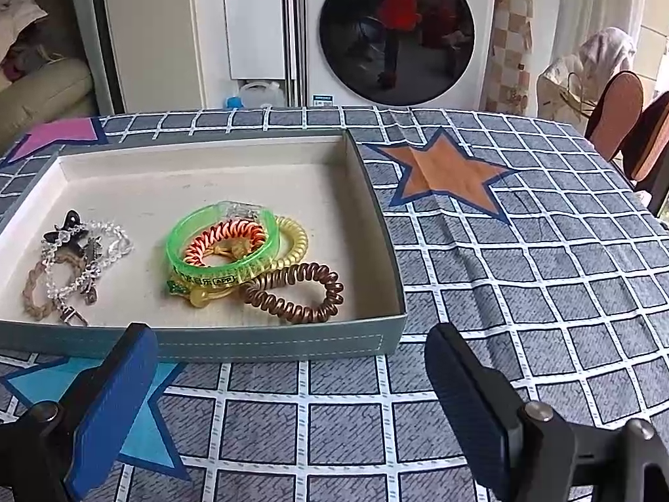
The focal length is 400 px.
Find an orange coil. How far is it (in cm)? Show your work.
Position in the image: (236, 229)
Edge pixels: (183, 251), (264, 229)
Size in pixels = √((264 - 183)² + (251 - 229)²) = 84 px
Real size ≈ 5.5 cm
Depth = focal length · real size / size in pixels = 400 · 5.5 / 84 = 26.2 cm
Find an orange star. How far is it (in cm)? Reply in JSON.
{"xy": [437, 167], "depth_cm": 36.8}
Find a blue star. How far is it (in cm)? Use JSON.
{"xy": [149, 445], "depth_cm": 17.5}
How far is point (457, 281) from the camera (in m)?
0.254
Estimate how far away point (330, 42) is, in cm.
117.6
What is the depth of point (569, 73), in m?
0.785
